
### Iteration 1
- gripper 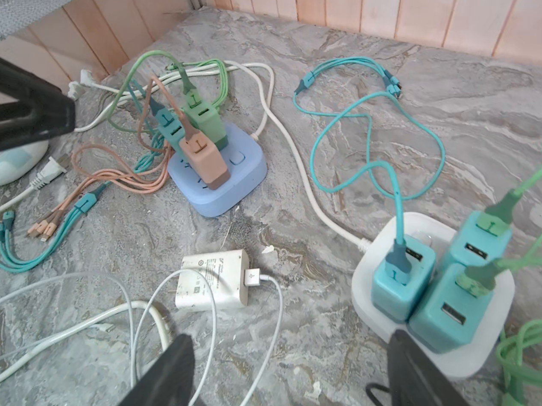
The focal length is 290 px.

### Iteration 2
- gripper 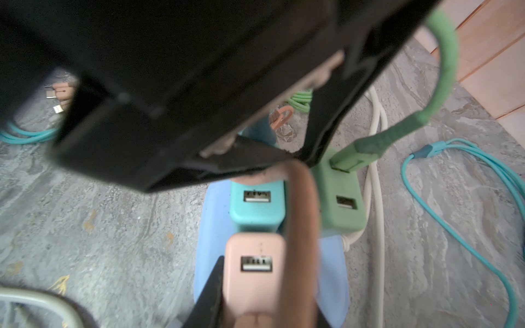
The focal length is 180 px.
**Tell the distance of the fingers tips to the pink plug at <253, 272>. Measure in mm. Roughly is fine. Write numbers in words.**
twenty-eight millimetres

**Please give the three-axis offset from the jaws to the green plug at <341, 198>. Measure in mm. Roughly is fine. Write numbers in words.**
right: forty-four millimetres, up: thirty-four millimetres, forward: seven millimetres

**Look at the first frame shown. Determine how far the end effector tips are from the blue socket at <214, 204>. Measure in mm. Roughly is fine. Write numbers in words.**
two hundred twenty-two millimetres

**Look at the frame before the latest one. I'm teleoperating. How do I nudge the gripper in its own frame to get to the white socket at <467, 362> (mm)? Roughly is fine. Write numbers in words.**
right: one hundred twenty millimetres, down: ninety-two millimetres, forward: fifty-four millimetres

